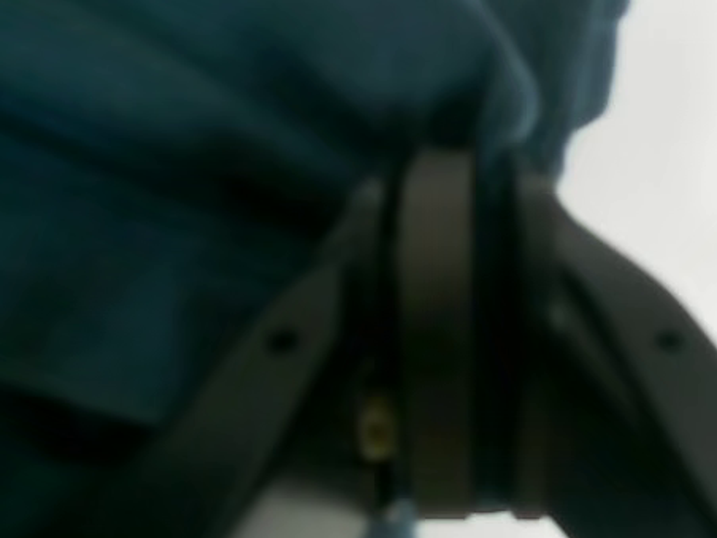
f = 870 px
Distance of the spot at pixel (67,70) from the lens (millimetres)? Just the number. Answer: 138
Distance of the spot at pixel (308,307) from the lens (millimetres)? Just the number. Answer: 90
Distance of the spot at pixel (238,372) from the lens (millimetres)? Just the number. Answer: 82
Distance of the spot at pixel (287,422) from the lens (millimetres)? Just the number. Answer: 74
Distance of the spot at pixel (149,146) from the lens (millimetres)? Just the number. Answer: 139
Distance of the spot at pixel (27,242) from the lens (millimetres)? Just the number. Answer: 142
